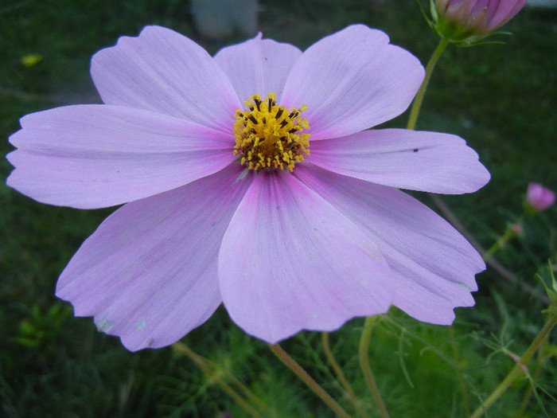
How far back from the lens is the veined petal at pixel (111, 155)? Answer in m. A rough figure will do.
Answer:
0.12 m
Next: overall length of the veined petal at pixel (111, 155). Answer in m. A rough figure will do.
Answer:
0.03 m
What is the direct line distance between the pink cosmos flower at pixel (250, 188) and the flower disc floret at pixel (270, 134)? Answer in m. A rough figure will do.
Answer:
0.01 m
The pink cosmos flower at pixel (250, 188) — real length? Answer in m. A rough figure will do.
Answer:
0.07 m
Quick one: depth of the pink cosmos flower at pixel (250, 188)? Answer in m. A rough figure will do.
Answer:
0.12 m
